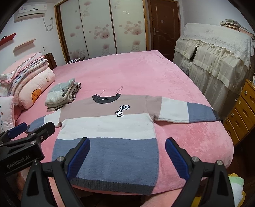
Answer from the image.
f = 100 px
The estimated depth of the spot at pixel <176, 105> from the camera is 461 mm.
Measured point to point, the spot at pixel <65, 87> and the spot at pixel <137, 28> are 2040 mm apart.
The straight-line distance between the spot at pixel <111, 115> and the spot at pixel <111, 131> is 87 mm.
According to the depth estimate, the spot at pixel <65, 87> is 565 mm from the camera.
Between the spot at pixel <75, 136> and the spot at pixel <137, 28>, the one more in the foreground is the spot at pixel <75, 136>.
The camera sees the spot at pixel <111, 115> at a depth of 455 mm.
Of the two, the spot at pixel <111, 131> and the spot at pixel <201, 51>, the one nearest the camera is the spot at pixel <111, 131>.
